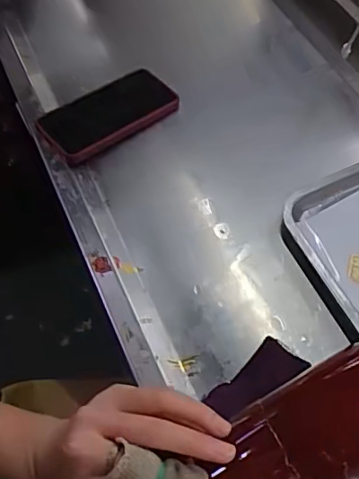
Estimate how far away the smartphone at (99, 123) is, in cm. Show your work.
Edge pixels: (50, 145), (165, 83)
Physical size parallel to the image plane ≈ 15.9 cm
Apparent size = √((165 - 50)² + (145 - 83)²) = 131 px
Focal length ≈ 510 px
Depth = focal length × physical size / apparent size = 510 × 15.9 / 131 = 61.9 cm
